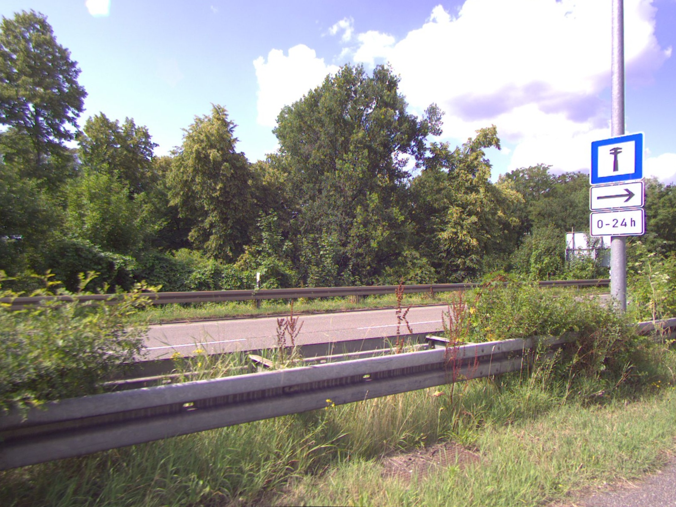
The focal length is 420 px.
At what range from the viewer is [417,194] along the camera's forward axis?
31848 millimetres

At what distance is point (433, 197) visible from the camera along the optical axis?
107 ft

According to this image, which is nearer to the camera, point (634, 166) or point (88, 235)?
point (634, 166)

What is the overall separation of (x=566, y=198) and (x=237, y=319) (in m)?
61.7

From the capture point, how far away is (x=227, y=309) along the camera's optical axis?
12.4 m

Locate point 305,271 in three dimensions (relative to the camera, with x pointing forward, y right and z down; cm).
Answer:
(2156, -173, 88)

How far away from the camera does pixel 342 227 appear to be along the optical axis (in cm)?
3063

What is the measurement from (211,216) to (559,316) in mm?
25945

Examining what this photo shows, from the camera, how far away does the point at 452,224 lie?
98.4ft

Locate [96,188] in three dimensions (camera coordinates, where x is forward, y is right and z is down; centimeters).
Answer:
(1505, -899, -231)

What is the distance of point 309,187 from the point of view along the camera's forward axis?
34.9 meters

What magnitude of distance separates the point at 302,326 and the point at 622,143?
707 cm

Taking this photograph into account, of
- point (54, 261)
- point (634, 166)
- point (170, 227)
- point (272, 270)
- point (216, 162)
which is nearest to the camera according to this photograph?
point (634, 166)

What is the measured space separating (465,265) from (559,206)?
4042 centimetres

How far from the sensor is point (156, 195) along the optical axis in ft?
105

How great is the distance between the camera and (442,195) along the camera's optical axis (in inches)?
1216

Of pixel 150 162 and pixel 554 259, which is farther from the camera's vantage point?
pixel 150 162

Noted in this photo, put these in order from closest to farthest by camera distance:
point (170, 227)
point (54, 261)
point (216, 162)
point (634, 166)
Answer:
point (634, 166) < point (54, 261) < point (216, 162) < point (170, 227)

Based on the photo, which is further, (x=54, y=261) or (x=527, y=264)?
(x=527, y=264)

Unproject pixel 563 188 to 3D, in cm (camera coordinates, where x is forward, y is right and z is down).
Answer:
(7536, 3956, -1105)

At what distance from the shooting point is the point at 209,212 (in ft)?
91.1

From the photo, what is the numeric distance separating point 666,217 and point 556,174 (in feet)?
134

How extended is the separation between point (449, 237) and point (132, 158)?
104 feet
